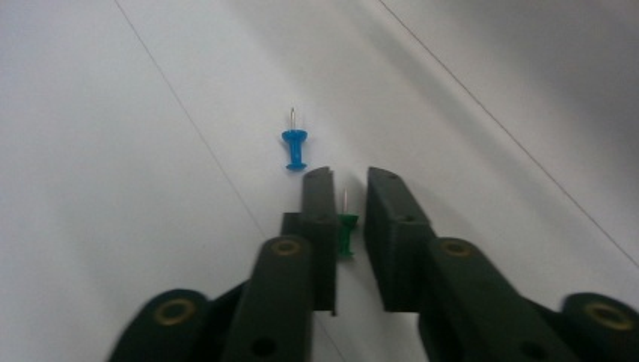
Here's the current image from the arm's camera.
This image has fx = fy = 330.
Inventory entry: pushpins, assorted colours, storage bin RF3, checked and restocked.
(1) Give the depth of the green pushpin at pixel (347, 230) relative to the camera. [m] No need to be exact.
Solution: The z-distance from the camera to the green pushpin at pixel (347, 230) is 0.09 m.
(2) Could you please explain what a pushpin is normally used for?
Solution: A pushpin is normally used to fasten paper or notes to a board or wall.
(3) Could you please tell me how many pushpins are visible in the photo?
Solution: There are two pushpins visible.
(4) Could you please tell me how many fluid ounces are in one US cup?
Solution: There are 8 US fluid ounces in one US cup.
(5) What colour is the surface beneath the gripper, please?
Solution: The surface is white.
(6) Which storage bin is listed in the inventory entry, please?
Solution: Storage bin RF3.
